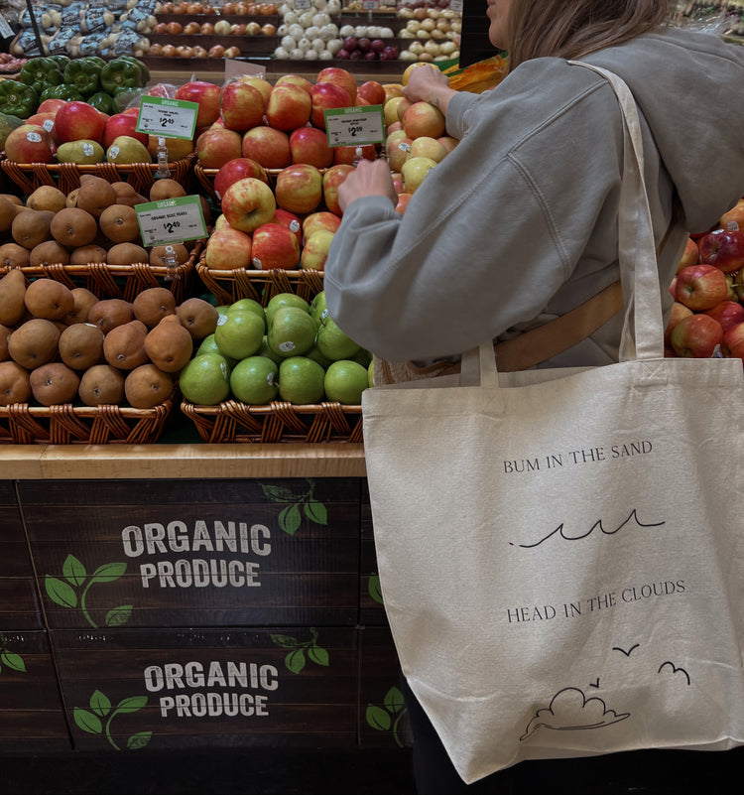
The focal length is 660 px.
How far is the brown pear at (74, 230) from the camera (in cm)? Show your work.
Opposite edges: (50, 228), (97, 228)
Actual size ~ 12.0 cm
Size in pixels = 97 - 50 = 47 px
Distance = focal length * actual size / size in pixels = 660 * 12.0 / 47 = 168.5 cm
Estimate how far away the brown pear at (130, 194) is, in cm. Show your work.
Opposite edges: (111, 184), (148, 200)
Actual size ~ 10.8 cm
Size in pixels = sqrt((148 - 111)**2 + (200 - 184)**2) = 40 px
Distance = focal length * actual size / size in pixels = 660 * 10.8 / 40 = 178.2 cm
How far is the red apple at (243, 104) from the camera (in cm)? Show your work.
Opposite edges: (241, 82), (242, 133)
Actual size ~ 15.0 cm
Size in pixels = sqrt((242 - 241)**2 + (133 - 82)**2) = 51 px
Distance = focal length * actual size / size in pixels = 660 * 15.0 / 51 = 194.1 cm
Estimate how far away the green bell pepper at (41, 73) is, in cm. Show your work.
Opposite edges: (19, 75), (62, 75)
Actual size ~ 16.3 cm
Size in pixels = 62 - 19 = 43 px
Distance = focal length * actual size / size in pixels = 660 * 16.3 / 43 = 250.2 cm
